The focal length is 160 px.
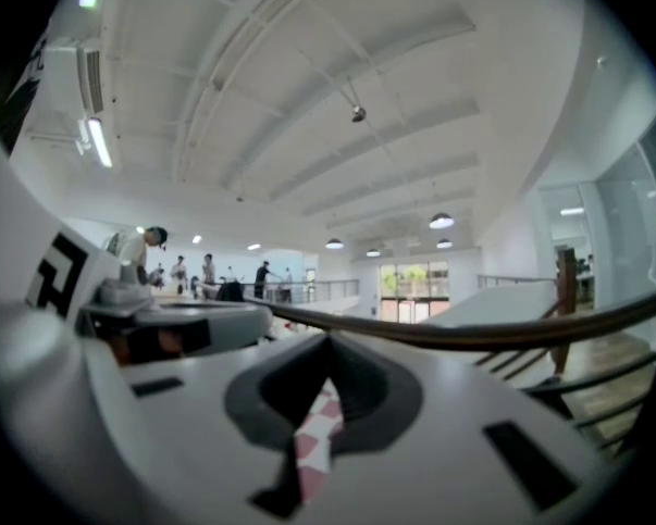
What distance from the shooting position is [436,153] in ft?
8.438

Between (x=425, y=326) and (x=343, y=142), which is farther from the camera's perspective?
(x=343, y=142)

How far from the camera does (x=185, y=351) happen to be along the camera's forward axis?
0.069 metres

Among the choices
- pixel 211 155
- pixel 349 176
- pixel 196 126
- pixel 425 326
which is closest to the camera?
pixel 425 326

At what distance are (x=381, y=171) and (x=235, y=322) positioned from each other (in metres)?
4.176

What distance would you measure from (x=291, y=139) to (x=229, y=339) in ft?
11.181

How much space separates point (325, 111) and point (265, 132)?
3.544 ft

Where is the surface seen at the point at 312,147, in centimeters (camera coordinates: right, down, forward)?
(-29.6, -225.8, 276.7)

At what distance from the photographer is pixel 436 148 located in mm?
2433

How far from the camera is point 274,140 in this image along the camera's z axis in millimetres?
2206

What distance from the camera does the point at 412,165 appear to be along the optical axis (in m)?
3.066

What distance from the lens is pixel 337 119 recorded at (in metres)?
2.099

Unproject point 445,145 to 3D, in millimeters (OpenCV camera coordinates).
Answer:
(2277, -2228, 2299)

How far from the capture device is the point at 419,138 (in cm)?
228.6

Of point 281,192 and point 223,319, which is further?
point 281,192

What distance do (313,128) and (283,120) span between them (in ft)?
1.822

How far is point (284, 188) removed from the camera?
4.177m

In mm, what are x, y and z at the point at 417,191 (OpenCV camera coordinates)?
(2386, -1863, 3816)

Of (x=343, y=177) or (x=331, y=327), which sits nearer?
(x=331, y=327)

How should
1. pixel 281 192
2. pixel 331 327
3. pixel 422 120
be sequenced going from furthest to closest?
pixel 281 192 > pixel 422 120 > pixel 331 327

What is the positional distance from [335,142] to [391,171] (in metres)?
1.511

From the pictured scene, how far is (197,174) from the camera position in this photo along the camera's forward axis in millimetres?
2921

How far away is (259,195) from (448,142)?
16.011 feet
